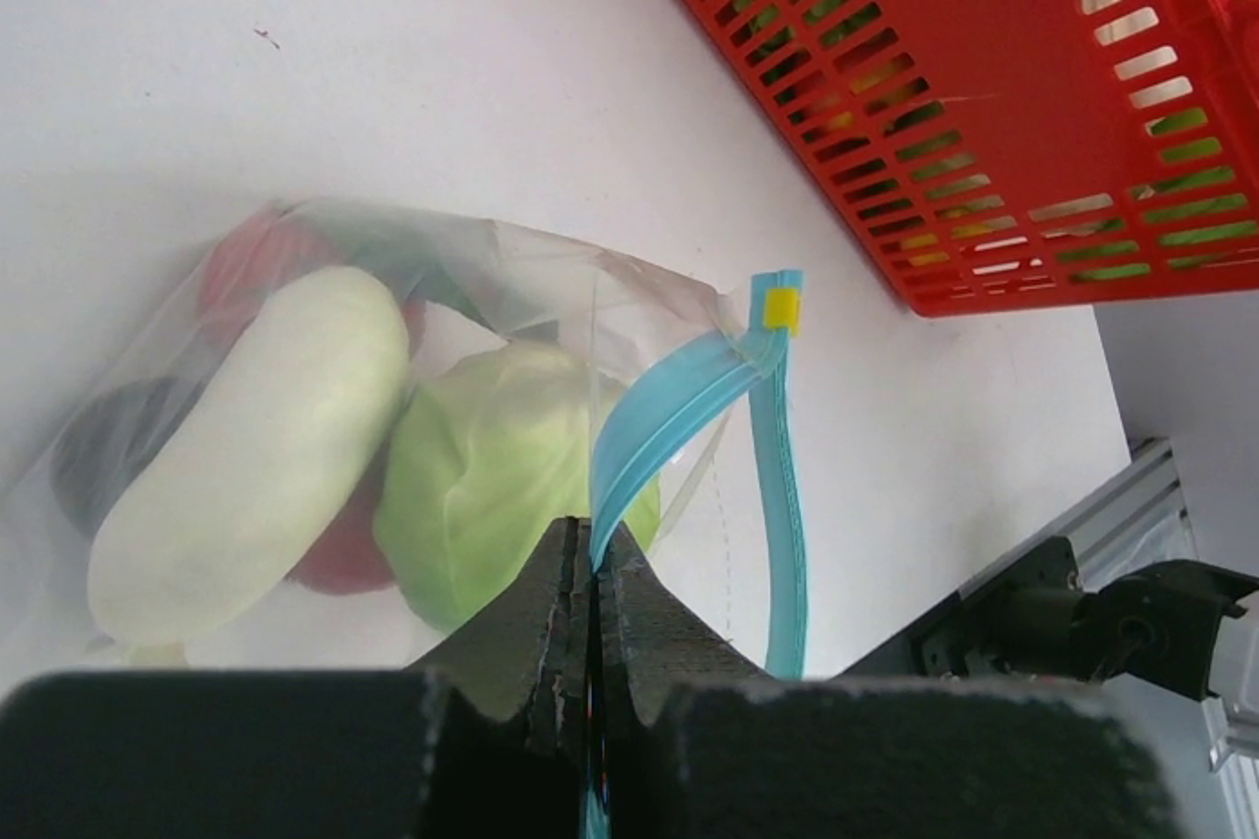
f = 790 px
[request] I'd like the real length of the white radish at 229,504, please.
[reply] 13.3 cm
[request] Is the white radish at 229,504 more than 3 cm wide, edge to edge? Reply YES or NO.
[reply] YES
